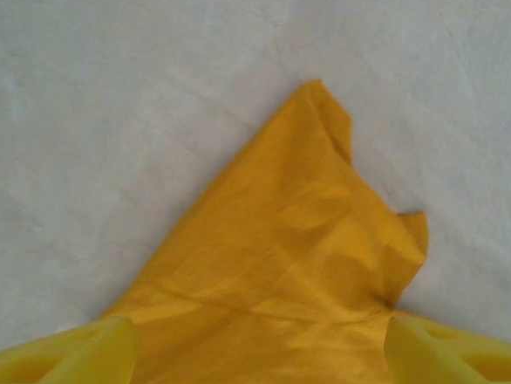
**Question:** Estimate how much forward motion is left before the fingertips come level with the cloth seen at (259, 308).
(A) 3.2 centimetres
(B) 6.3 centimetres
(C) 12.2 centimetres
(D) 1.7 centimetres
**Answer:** (C)

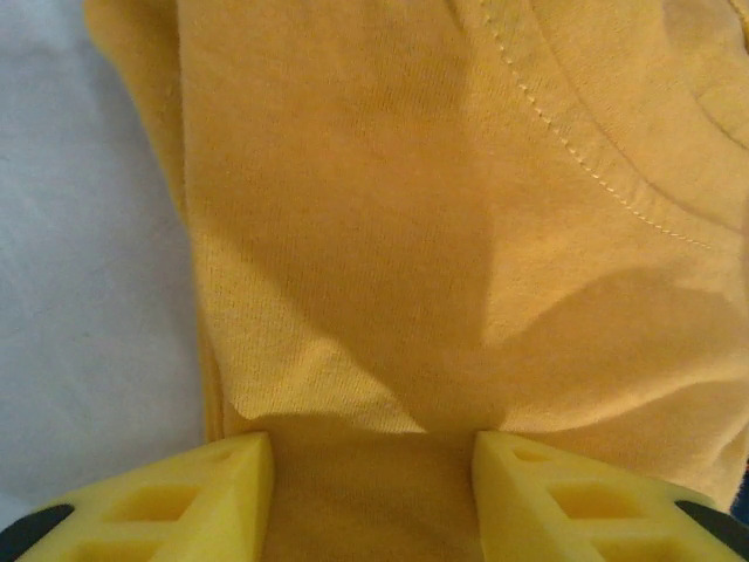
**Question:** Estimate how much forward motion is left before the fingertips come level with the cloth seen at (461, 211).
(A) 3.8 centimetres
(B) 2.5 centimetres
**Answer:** (B)

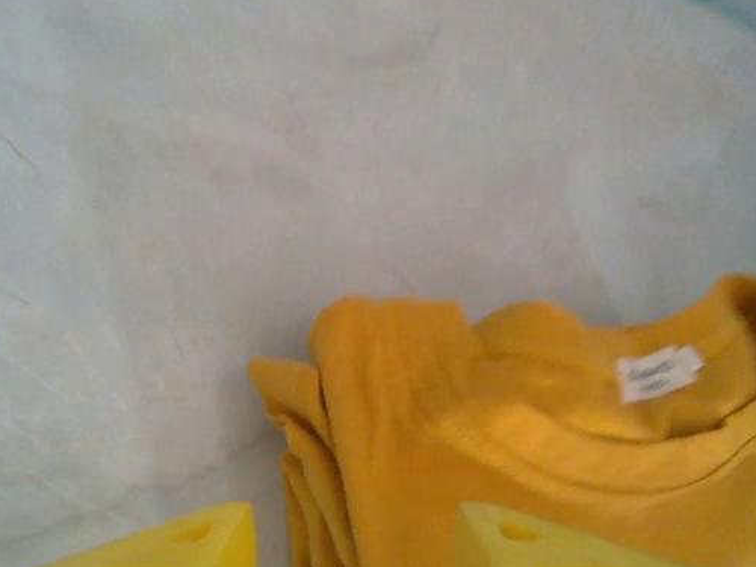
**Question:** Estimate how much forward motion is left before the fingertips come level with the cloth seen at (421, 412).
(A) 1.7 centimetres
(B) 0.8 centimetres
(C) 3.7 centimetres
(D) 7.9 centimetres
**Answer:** (D)

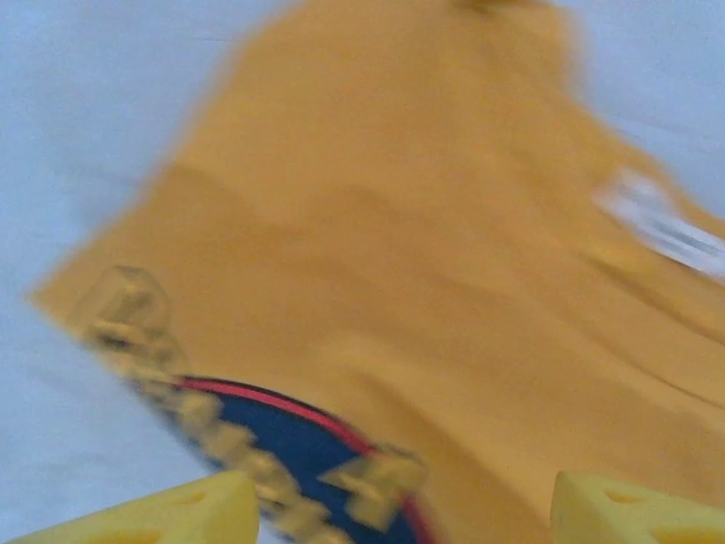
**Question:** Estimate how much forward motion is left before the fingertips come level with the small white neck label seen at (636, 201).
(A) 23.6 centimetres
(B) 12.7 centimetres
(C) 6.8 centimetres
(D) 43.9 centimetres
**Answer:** (B)

